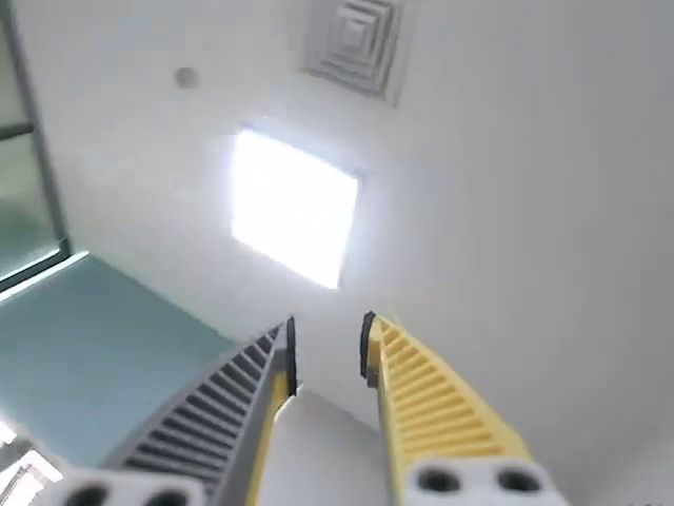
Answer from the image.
The depth at the spot at column 508, row 401 is four feet.
Along the camera's viewing axis, the spot at column 61, row 55 is five feet out.
The distance between the lens and the spot at column 493, row 337 is four feet.
The spot at column 383, row 291 is at a depth of four feet.
The spot at column 383, row 291 and the spot at column 612, row 403 are two feet apart.
In this image, the depth of the spot at column 241, row 109 is roughly four feet.
Comparing the spot at column 612, row 403 and the spot at column 76, row 377, the more distant object is the spot at column 76, row 377.
